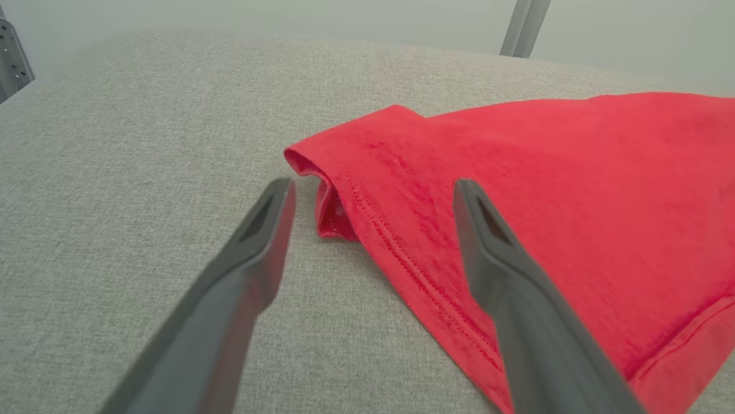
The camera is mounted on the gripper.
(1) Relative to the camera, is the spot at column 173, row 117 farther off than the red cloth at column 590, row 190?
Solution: yes
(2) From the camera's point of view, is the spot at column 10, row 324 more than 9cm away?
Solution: yes
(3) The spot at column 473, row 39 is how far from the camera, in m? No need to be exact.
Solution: about 0.69m
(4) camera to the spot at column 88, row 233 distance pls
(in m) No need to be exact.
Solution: about 0.20m
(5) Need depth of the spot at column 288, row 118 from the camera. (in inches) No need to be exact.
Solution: about 11in
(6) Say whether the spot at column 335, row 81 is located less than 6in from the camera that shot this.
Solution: no
